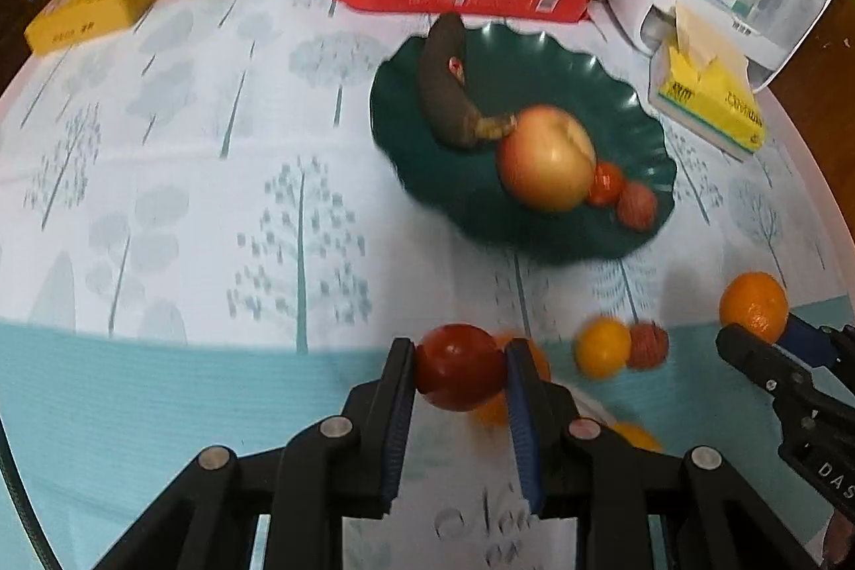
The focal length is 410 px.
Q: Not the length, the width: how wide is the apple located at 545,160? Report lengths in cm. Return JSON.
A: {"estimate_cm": 6}
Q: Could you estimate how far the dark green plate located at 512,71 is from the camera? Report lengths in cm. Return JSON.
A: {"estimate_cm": 33}
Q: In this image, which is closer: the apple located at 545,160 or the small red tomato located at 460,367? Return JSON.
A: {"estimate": "small red tomato"}
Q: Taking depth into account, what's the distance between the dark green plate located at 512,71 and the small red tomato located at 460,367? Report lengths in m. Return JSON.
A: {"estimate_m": 0.30}
